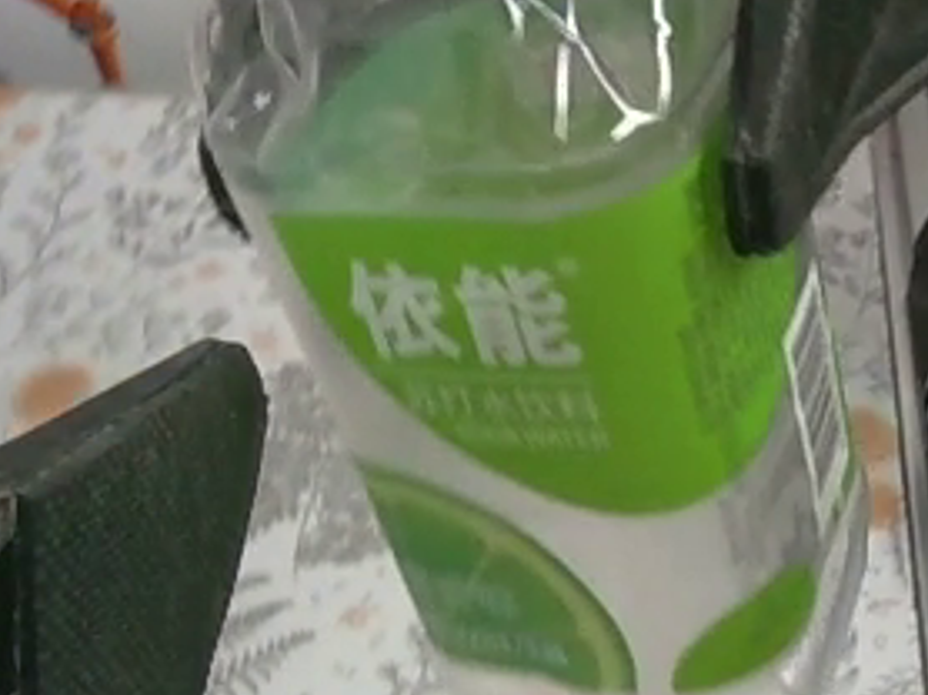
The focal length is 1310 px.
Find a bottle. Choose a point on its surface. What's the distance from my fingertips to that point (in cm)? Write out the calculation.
Where the fingertips would meet: pixel (659, 372), depth: about 14.9 cm
Bottle: pixel (465, 45), depth: about 12.9 cm
Forward = object depth - fingertip depth = 12.9 - 14.9 = -2.0 cm
Right of the fingertips: about -1.9 cm
Down from the fingertips: about -3.5 cm
Distance = sqrt(forward^2 + right^2 + down^2) = sqrt((-2.0)^2 + (-1.9)^2 + (-3.5)^2) = 4.5 cm
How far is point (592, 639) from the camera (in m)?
0.16
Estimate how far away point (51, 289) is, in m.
0.72
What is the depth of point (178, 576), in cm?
12.5
